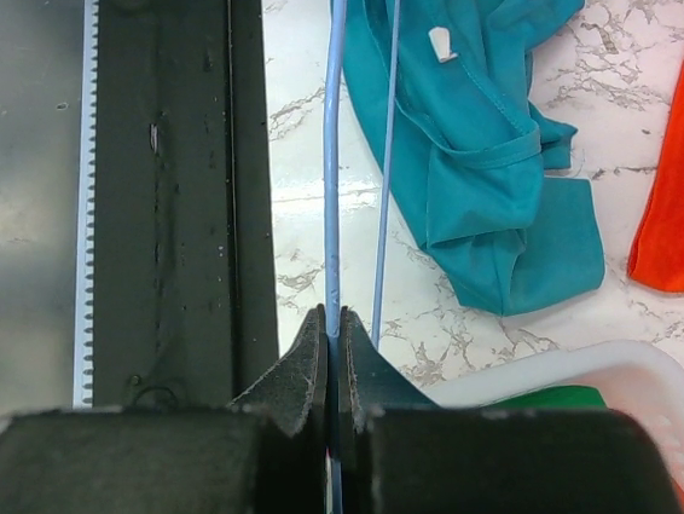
is the spot at (475, 151) further away than 15 cm from cam Yes.
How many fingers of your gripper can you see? I can see two gripper fingers.
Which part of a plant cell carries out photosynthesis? The chloroplast
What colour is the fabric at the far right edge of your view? The fabric at the far right edge is orange-red.
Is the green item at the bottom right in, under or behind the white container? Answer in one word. In
